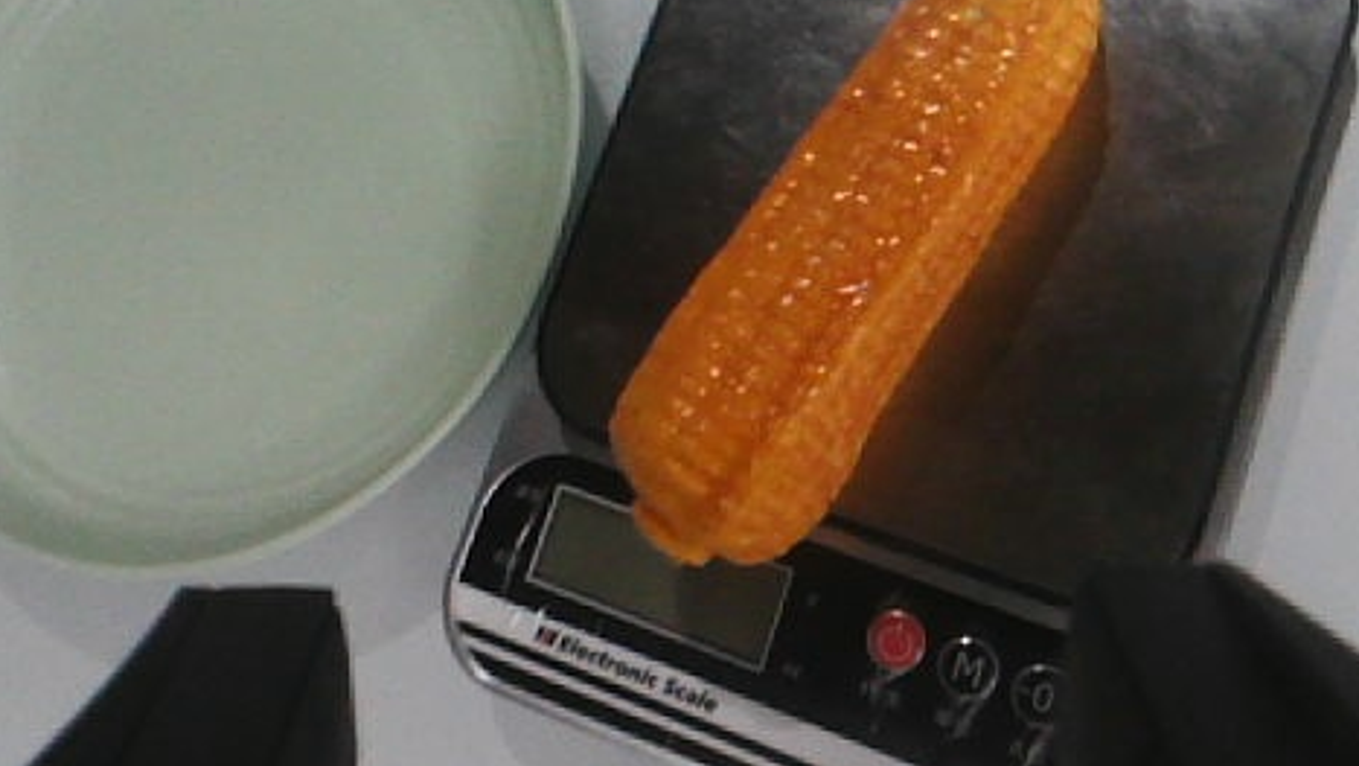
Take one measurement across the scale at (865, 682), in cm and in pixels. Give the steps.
True span ≈ 13.8 cm
Edge pixels: (572, 230), (1241, 442)
Span in the image = √((1241 − 572)² + (442 − 230)²) = 702 px
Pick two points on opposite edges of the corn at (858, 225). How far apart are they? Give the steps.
True span ≈ 3.9 cm
Edge pixels: (778, 175), (958, 288)
Span in the image = √((958 − 778)² + (288 − 175)²) = 213 px
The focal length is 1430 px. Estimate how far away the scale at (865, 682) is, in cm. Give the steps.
Distance = focal length × true span ÷ span in the image = 1430 × 13.8 ÷ 702 = 28.1 cm
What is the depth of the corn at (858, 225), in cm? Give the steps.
Distance = focal length × true span ÷ span in the image = 1430 × 3.9 ÷ 213 = 26.2 cm
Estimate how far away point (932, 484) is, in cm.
27.7
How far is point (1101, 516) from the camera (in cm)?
26.8
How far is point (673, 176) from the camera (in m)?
0.303
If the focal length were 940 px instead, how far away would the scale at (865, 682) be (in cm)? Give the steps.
Distance = focal length × true span ÷ span in the image = 940 × 13.8 ÷ 702 = 18.5 cm
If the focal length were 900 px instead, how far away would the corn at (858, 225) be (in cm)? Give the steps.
Distance = focal length × true span ÷ span in the image = 900 × 3.9 ÷ 213 = 16.5 cm
